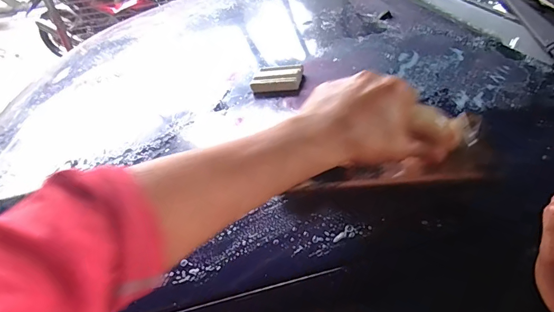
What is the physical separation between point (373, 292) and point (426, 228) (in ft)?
0.260

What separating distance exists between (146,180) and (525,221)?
1.038 ft

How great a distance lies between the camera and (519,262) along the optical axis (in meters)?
0.329

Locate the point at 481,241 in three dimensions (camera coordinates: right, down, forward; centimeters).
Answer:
(18.4, 7.7, 34.2)

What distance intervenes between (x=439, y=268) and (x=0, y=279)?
0.333 metres

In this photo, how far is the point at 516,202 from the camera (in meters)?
0.343

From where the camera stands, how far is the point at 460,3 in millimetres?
774

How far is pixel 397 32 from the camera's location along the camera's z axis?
2.119ft

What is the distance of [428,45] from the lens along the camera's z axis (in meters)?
0.587

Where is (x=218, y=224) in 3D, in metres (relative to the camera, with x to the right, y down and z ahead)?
(-0.043, 0.051, 0.283)

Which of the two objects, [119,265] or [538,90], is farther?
[538,90]

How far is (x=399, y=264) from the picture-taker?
36.1 centimetres

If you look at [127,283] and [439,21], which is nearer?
[127,283]

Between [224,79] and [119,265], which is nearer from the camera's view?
[119,265]

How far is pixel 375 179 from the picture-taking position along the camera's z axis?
389 mm

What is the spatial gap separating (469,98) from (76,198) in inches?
17.10

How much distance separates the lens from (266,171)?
0.294 meters

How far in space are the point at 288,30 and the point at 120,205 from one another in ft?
2.549

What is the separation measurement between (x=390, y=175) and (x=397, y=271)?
3.68 inches

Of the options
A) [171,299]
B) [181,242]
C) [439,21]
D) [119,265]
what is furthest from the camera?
[439,21]

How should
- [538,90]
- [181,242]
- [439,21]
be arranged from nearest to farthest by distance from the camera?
[181,242] → [538,90] → [439,21]

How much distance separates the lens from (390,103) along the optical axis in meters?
0.341

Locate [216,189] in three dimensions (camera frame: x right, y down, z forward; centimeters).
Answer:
(-4.3, 2.4, 27.4)
